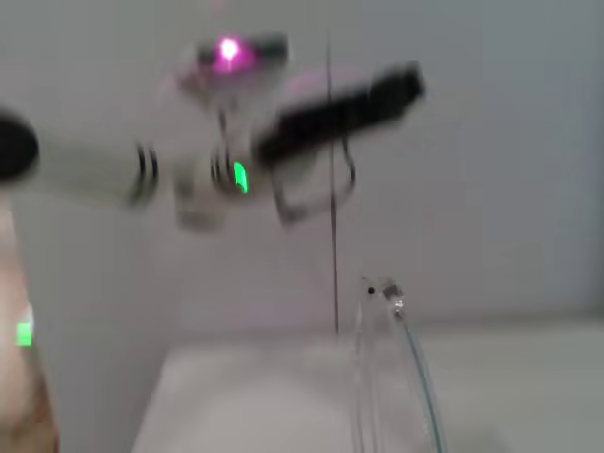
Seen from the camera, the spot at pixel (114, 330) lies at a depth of 82 cm.
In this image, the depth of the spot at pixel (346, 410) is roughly 67 cm.
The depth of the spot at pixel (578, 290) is 84 cm.
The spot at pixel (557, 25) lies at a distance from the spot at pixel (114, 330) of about 72 cm.
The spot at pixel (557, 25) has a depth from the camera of 75 cm.
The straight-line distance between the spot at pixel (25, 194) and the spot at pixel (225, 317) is 31 cm.
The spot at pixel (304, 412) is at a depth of 66 cm.
